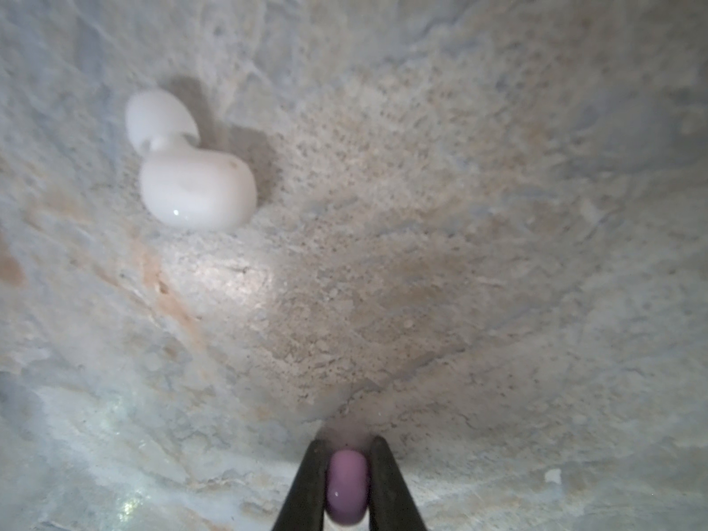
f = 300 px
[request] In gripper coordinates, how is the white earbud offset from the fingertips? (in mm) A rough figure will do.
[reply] 26 to the left, 79 up and 5 back
